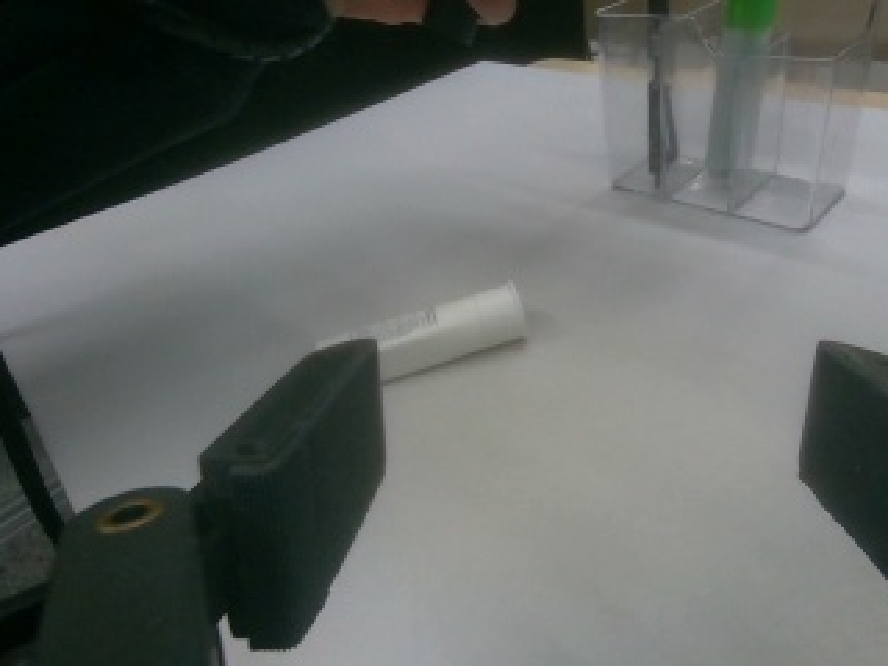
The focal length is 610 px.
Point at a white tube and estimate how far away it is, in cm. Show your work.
Pixel: (437, 331)
Opposite edges: (416, 312), (434, 368)
Size in the image = √((434 − 416)² + (368 − 312)²) = 59 px
Real size ≈ 2.5 cm
Distance from the camera = focal length × real size ÷ size in the image = 610 × 2.5 ÷ 59 = 25.8 cm
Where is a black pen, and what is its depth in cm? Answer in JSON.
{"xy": [659, 95], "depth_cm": 32.1}
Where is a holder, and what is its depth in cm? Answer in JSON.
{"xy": [742, 178], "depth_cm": 31.7}
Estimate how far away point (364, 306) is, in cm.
31.3
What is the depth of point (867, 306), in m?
0.26
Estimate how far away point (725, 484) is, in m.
0.20
